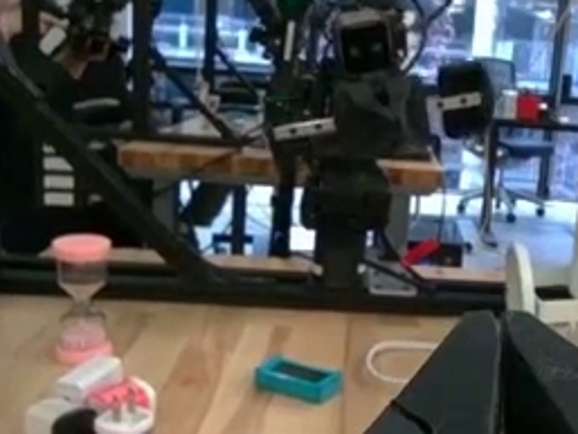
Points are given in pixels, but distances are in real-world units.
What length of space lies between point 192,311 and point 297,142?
0.803 feet

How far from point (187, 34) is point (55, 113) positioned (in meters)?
3.133

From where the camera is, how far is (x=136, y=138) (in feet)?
6.214

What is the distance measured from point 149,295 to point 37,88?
229 millimetres

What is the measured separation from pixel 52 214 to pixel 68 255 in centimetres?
130.1

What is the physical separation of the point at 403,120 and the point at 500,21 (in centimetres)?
412.3

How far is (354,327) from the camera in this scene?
72.3cm

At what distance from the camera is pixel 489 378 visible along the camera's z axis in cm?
7.9

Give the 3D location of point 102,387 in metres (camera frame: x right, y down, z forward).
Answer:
(-0.122, 0.116, 0.530)

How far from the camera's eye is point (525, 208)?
14.466 ft

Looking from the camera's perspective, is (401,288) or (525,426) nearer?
(525,426)

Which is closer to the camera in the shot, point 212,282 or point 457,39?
point 212,282

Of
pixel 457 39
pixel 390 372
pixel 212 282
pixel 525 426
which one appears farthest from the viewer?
pixel 457 39

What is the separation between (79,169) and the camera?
0.763 meters

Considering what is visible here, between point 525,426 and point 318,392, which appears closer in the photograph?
point 525,426

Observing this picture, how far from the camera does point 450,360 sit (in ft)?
0.278

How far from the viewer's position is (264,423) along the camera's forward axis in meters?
0.539

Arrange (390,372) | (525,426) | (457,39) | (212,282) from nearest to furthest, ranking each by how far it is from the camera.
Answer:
(525,426) < (390,372) < (212,282) < (457,39)

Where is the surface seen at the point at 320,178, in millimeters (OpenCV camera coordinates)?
(34, -38, 745)

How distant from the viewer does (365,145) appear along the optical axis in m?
0.579

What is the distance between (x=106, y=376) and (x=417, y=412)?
1.632 feet

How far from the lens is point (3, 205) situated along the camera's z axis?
831 mm

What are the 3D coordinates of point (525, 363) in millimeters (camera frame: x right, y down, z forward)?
(28, 18, 84)
